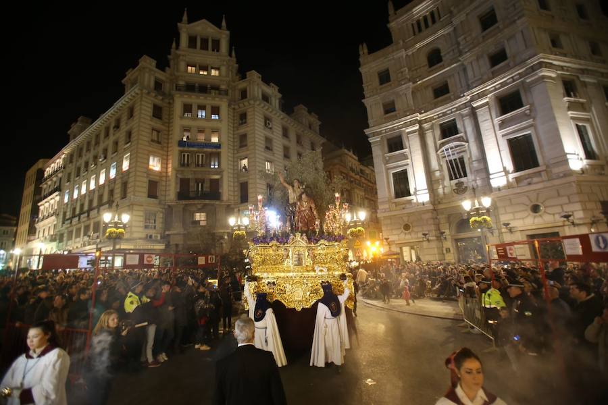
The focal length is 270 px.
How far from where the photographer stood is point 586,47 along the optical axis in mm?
20359

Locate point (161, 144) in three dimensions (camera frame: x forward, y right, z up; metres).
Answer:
(30.42, -15.83, 6.50)

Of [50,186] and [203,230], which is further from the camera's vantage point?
[50,186]

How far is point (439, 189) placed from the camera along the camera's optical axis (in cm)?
2292

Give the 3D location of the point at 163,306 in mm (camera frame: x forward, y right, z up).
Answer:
(7797, -3998, -2977)

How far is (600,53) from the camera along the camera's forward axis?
20891 millimetres

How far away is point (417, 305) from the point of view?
14.1 m

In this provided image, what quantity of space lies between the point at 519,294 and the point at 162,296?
9096mm

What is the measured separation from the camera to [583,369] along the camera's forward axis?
479 cm

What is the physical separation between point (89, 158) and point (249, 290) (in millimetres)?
40360

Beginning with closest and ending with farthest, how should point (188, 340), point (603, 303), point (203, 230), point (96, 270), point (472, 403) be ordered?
point (472, 403) < point (603, 303) < point (96, 270) < point (188, 340) < point (203, 230)

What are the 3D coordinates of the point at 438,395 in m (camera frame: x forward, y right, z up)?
(5.18, 2.55, -3.66)

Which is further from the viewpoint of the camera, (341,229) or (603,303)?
(341,229)

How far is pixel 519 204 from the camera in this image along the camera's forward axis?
18.5 metres

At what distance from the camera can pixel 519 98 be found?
19.7 m

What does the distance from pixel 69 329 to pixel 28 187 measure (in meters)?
67.8

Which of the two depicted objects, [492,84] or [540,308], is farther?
[492,84]

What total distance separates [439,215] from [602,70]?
15.1 m

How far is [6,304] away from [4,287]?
3822 millimetres

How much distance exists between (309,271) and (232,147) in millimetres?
26641

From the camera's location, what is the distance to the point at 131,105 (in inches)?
1220

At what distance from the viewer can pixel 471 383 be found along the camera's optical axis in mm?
2508

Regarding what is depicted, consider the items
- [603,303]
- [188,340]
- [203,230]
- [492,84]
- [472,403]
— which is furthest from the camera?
[203,230]
